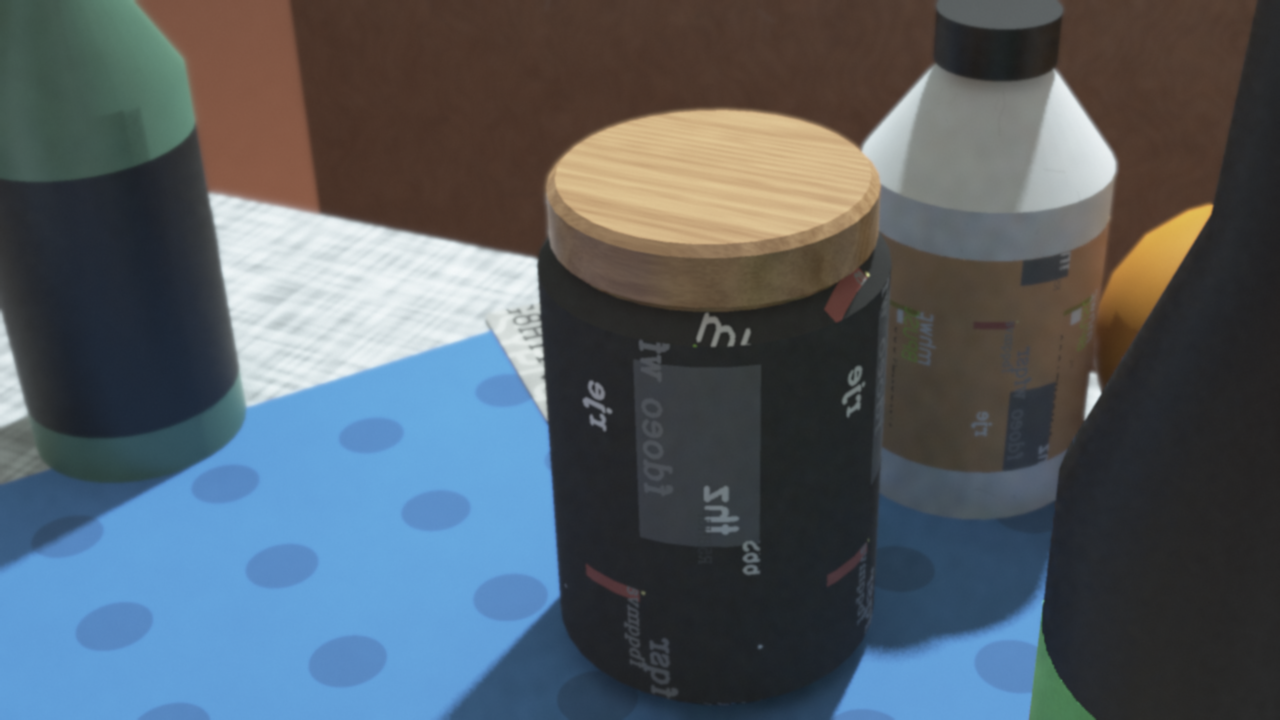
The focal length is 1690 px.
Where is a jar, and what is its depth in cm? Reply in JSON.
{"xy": [715, 400], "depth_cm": 33.9}
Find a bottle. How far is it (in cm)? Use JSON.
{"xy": [989, 264], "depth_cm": 40.8}
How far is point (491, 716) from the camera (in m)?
0.388
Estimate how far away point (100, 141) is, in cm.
42.4
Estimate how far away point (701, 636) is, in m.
0.371
